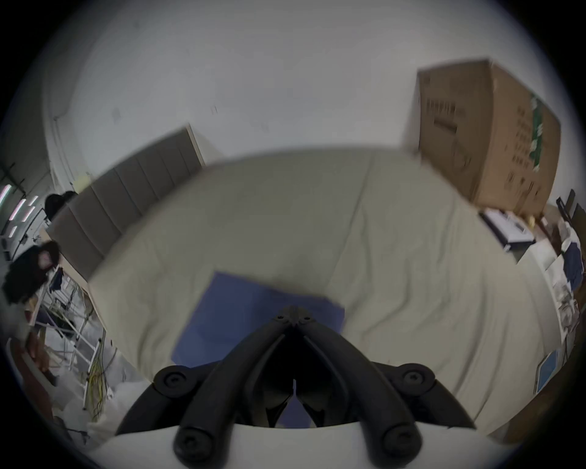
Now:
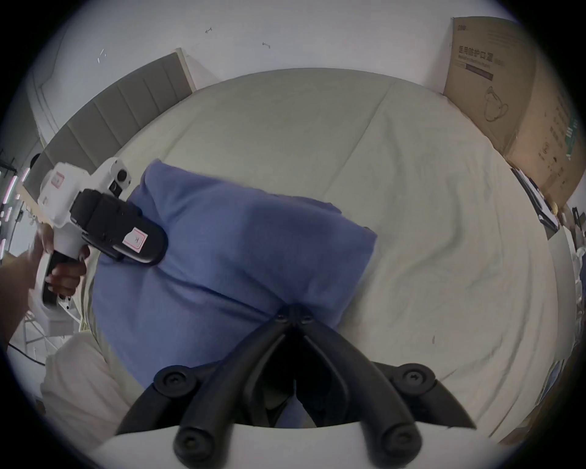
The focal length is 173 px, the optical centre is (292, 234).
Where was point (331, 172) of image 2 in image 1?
[329, 274]
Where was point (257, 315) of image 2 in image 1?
hidden
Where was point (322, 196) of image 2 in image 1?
[325, 291]
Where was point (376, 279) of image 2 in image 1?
[355, 332]
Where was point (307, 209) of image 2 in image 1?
[318, 302]
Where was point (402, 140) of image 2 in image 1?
[376, 233]
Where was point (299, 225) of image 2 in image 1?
[315, 311]
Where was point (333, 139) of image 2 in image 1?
[329, 244]
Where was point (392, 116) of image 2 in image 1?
[371, 207]
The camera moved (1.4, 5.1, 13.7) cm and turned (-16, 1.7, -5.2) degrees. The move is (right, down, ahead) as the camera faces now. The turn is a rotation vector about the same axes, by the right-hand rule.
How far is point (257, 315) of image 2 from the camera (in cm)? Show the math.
Same point in image 1: hidden, so can't triangulate
Estimated depth ≈ 11.3 cm
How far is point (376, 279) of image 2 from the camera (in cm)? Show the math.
Same point in image 1: (355, 332)
Lens distortion: too large to triangulate
Estimated depth ≈ 10.8 cm
